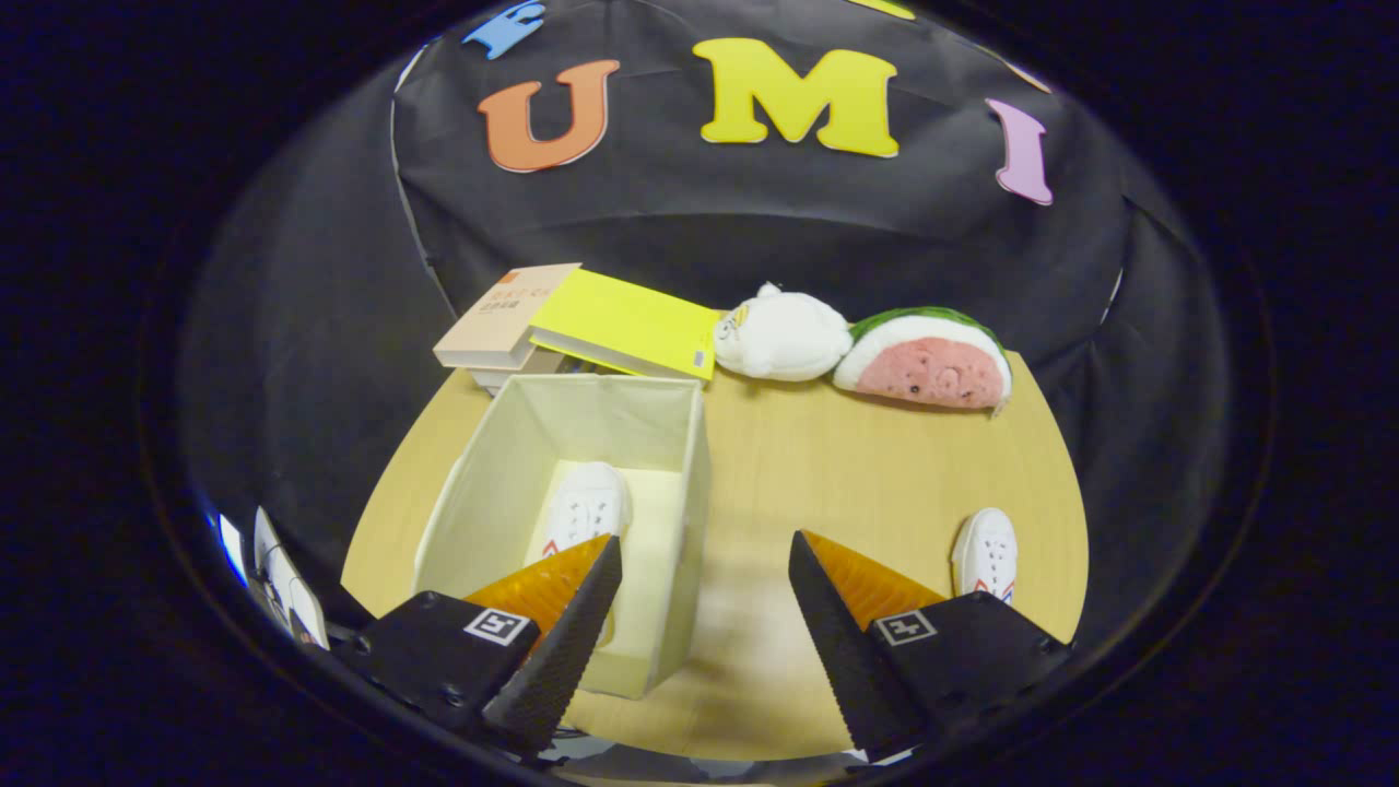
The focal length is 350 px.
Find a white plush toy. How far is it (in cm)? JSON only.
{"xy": [784, 335], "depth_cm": 43.2}
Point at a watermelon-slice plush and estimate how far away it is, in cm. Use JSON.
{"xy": [925, 359], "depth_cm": 39.5}
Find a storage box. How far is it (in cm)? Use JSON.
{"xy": [565, 419], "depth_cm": 35.3}
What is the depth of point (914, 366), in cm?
40.4
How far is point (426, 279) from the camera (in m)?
0.618
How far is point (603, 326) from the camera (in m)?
0.455
